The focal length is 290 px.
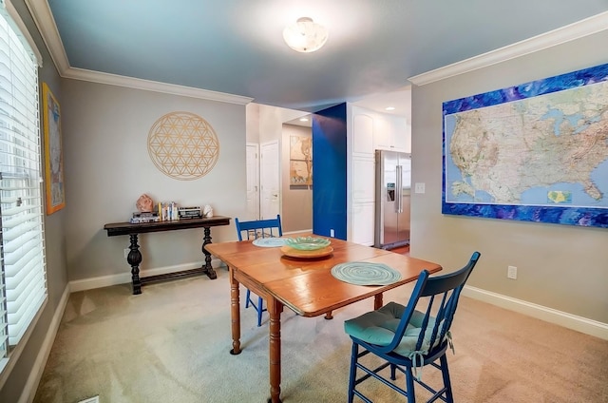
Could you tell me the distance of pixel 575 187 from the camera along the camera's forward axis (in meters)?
2.20

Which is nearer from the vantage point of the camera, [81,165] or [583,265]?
[583,265]

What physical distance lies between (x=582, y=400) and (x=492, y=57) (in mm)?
2584

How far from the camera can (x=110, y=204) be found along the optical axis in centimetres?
321

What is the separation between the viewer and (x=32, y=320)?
5.12 feet

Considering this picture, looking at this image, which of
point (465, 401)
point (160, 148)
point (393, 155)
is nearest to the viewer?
point (465, 401)

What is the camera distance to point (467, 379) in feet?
5.46

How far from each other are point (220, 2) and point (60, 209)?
232 centimetres

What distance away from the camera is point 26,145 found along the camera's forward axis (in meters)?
1.71

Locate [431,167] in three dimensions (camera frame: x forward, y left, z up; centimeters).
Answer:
(316, -141, 37)

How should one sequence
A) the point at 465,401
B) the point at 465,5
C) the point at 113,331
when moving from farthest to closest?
1. the point at 113,331
2. the point at 465,5
3. the point at 465,401

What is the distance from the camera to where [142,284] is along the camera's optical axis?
3.20 metres

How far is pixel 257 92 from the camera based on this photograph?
12.0 feet

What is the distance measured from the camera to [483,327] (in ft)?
7.47

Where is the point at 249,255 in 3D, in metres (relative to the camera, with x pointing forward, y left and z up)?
(1.82, 0.35, -0.34)

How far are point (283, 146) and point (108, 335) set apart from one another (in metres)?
4.57

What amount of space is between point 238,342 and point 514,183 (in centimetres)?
260

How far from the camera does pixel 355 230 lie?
4.57 m

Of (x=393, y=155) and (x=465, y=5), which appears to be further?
(x=393, y=155)

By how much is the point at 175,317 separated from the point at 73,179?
1.89 metres

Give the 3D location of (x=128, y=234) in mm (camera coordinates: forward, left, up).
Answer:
(2986, 1828, -342)

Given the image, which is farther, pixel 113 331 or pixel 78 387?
pixel 113 331

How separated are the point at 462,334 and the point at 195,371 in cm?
191
